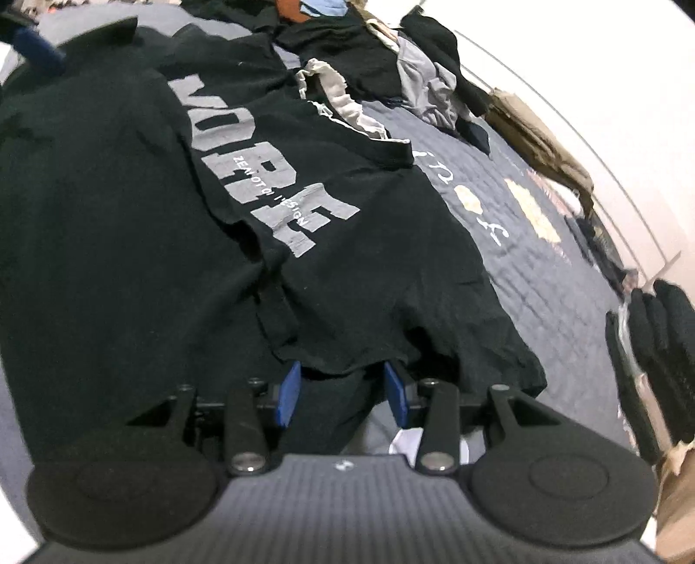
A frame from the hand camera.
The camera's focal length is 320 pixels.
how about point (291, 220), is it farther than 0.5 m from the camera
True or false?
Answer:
false
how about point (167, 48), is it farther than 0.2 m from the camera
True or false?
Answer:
true
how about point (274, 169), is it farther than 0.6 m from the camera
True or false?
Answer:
false
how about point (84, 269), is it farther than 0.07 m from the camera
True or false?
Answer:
true
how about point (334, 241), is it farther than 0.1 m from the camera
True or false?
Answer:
true
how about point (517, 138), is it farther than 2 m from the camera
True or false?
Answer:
false
